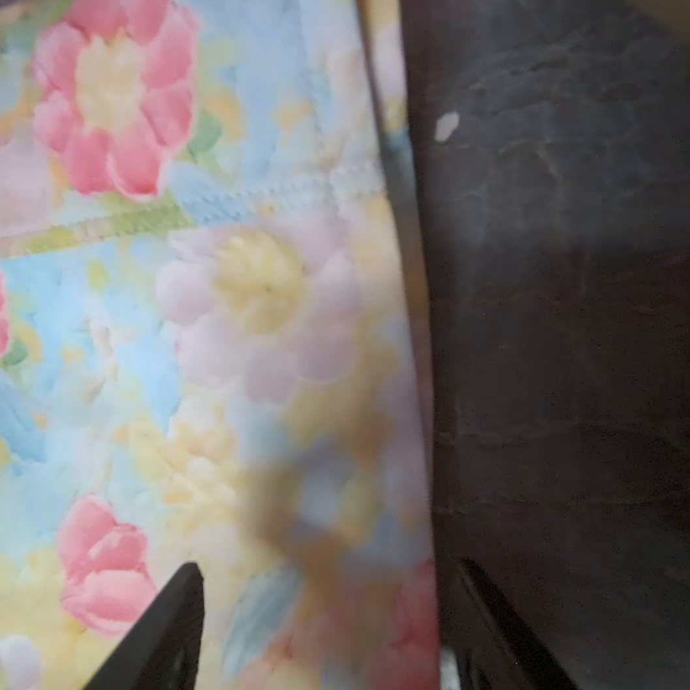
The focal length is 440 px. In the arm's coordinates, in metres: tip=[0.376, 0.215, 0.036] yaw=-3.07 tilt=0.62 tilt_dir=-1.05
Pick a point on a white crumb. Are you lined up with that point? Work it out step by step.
White crumb: pixel (449, 121)
Spot straight below the gripper: (330, 568)
Error right in the picture: about 0.030 m
Error up in the picture: about 0.104 m
Picture right, in the arm's axes = (cos(yaw), sin(yaw)) = (cos(-3.07), sin(-3.07)) = (-0.997, -0.072)
Picture up, in the arm's axes = (-sin(yaw), cos(yaw)) = (0.072, -0.997)
Move = error right * picture right + error up * picture up = 0.030 * (-0.997, -0.072) + 0.104 * (0.072, -0.997) = (-0.022, -0.106) m
New position = tip + move = (0.376, 0.215) + (-0.022, -0.106) = (0.354, 0.109) m
Length of the move = sqrt((-0.022)^2 + (-0.106)^2) = 0.108 m
Lined up (within 0.02 m)? 0.108 >= 0.02, so no
